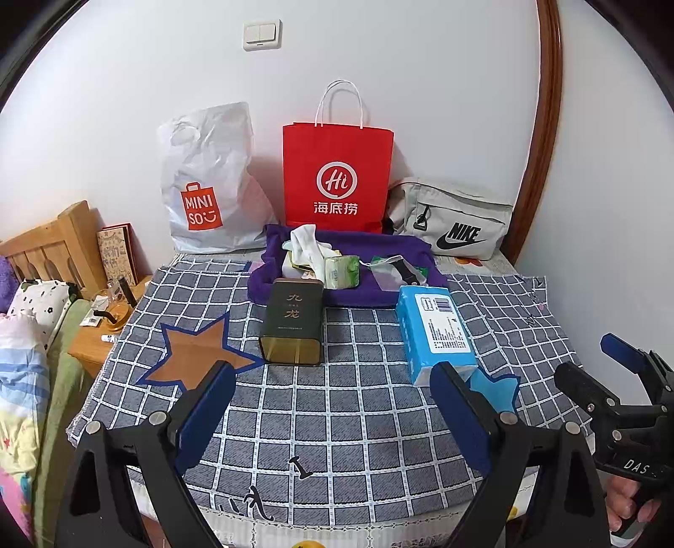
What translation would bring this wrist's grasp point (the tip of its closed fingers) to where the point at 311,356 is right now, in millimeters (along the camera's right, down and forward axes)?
(-28, 50, 209)

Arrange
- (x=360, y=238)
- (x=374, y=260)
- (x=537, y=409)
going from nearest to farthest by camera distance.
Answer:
(x=537, y=409), (x=374, y=260), (x=360, y=238)

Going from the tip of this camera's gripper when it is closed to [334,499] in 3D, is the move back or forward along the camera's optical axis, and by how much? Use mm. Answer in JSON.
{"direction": "forward", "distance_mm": 84}

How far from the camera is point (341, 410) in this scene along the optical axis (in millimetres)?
304

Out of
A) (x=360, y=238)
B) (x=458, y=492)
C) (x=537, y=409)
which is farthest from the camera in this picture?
(x=360, y=238)

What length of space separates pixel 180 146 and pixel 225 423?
465 mm

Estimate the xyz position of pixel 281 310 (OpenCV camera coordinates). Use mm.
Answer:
(-70, 23, 348)

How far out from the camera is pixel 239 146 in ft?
1.315

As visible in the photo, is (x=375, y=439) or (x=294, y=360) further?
(x=294, y=360)

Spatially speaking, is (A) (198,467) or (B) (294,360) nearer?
(A) (198,467)

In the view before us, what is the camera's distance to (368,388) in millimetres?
333

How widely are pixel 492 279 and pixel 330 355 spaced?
45.6 cm

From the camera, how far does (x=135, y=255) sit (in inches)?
28.16

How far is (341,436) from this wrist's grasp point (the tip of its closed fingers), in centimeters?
20.0

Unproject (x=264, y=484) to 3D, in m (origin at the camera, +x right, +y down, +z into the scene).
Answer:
(-0.075, 0.210, 0.221)

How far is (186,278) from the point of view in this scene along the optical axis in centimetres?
46.6

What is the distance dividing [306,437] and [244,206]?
421 mm

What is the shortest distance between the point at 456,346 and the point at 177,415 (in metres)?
0.337

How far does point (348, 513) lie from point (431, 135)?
76.7 centimetres

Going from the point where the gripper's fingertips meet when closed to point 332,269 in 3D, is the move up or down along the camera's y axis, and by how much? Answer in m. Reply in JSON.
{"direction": "up", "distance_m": 0.072}

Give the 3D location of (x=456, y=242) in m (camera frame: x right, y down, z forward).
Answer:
(0.302, -0.125, 0.576)

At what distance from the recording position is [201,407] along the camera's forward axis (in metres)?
0.076

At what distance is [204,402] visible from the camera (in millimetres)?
78

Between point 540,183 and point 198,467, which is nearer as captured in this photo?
point 198,467

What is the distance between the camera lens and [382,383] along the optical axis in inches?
13.30

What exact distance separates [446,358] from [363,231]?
1.225ft

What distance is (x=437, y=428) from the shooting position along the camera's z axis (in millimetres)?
283
